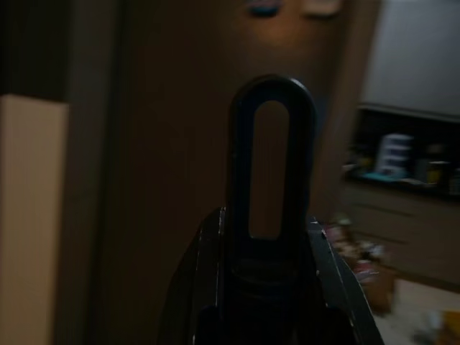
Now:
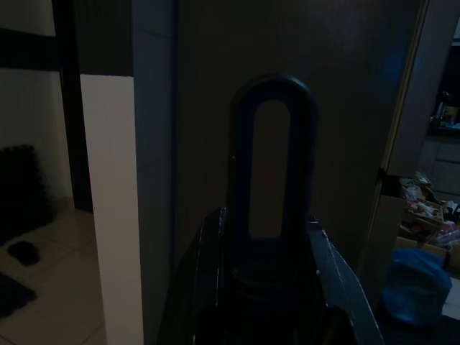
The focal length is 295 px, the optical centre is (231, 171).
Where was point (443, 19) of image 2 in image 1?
[354, 89]
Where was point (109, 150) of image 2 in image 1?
[30, 177]
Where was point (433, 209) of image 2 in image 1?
[352, 248]
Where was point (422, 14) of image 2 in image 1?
[339, 82]
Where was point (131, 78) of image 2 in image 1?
[66, 104]
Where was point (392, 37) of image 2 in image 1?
[315, 98]
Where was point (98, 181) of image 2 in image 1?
[11, 211]
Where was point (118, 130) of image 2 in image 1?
[43, 157]
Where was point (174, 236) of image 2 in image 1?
[96, 275]
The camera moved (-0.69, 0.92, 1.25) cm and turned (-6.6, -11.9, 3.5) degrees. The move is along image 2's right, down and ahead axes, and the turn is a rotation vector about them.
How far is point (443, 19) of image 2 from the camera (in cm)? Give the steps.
Same point in image 1: (354, 89)
Lens distortion: small
With the camera's turn undone = (354, 89) rotated by (6.6, 11.9, -3.5) degrees = (434, 27)
Shift in x = 434 - 443 = -9 px, too small to triangulate
Depth by eye ≈ 52.3 cm
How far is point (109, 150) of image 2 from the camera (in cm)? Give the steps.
Same point in image 1: (30, 177)
Lens distortion: small
With the camera's turn undone = (30, 177) rotated by (6.6, 11.9, -3.5) degrees = (109, 153)
Shift in y = 153 - 150 = 3 px, too small to triangulate
Depth by eye ≈ 75.1 cm
